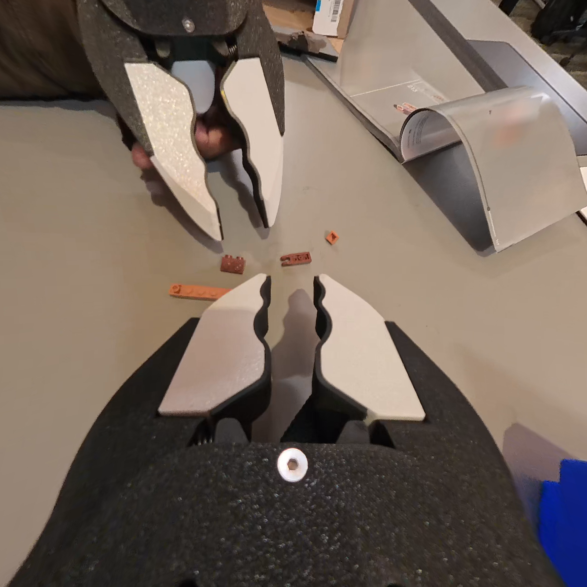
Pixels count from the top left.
> How far is the long plate @ [197, 291] from where the picture was taken? (Unit: centimeters) Tell me briefly.
The range from the camera to the long plate @ [197, 291] is 16.2 centimetres.
> How far is point [115, 242] from where the picture was taken? (Unit: centimeters) Tell me briefly.
The range from the camera to point [115, 242] is 17.5 centimetres.
> How far is point [68, 455] from where the picture was taken? (Unit: centimeters) Tell me briefly.
The range from the camera to point [68, 455] is 12.5 centimetres.
> How far is the brick @ [234, 263] from where the picture was taken? (Unit: centimeters) Tell me briefly.
The range from the camera to the brick @ [234, 263] is 17.6 centimetres.
> How far is point [270, 94] from where the picture was taken? (Unit: centimeters) Tell me briefly.
The range from the camera to point [270, 94] is 14.7 centimetres.
> How far is point [582, 421] from where the picture was taken? (Unit: centimeters) Tell me briefly.
The range from the camera to point [582, 421] is 16.9 centimetres.
> In this image, which is closer: point [584, 329] or point [118, 336]? Tell me briefly.
Of point [118, 336] and point [584, 329], the one nearer the lens is point [118, 336].
